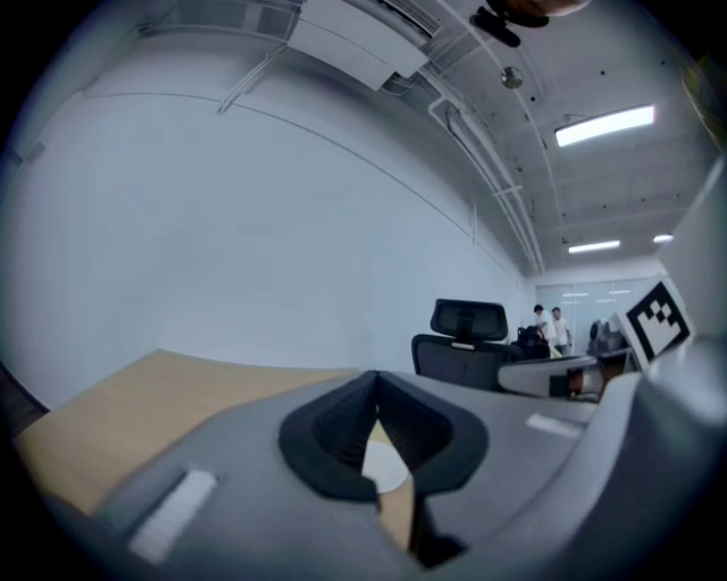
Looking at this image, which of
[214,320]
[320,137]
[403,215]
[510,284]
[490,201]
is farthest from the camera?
[510,284]

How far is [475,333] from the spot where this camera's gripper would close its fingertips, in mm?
707

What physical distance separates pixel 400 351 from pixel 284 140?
1.59 meters

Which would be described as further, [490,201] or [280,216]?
[490,201]

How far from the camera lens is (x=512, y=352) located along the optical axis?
22.05 inches

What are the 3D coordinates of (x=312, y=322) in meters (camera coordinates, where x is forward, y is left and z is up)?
(0.845, 0.275, -0.173)

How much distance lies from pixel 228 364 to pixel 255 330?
19.0cm

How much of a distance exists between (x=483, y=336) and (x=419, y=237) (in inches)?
38.18

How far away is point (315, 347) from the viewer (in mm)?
840

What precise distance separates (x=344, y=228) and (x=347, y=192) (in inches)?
10.45

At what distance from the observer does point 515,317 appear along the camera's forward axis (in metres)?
3.06

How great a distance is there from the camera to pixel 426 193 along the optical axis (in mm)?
1498

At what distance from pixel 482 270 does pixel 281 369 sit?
245.8 cm

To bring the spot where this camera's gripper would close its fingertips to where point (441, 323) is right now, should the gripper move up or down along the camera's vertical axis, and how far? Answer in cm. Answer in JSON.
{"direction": "down", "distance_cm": 11.0}

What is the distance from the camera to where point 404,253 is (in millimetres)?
1246

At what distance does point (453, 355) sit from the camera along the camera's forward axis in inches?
27.65

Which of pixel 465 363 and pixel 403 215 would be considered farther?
pixel 403 215

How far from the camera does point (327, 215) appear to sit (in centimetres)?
93.5

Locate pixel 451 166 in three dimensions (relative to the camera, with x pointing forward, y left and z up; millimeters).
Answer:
(1920, -1166, 1699)

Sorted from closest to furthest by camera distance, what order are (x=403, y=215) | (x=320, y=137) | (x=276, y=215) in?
(x=276, y=215) → (x=320, y=137) → (x=403, y=215)

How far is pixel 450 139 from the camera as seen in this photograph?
186.0cm

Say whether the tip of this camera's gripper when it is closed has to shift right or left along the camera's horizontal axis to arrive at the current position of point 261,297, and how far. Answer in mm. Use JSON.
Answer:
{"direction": "left", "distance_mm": 493}

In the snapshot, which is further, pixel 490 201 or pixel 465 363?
pixel 490 201

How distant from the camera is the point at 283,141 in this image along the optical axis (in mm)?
795

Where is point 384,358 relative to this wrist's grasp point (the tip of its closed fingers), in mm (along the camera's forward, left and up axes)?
(965, -108, -400)

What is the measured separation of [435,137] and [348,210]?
2.02 meters

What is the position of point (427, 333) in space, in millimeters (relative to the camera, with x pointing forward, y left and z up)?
(1324, -494, -357)
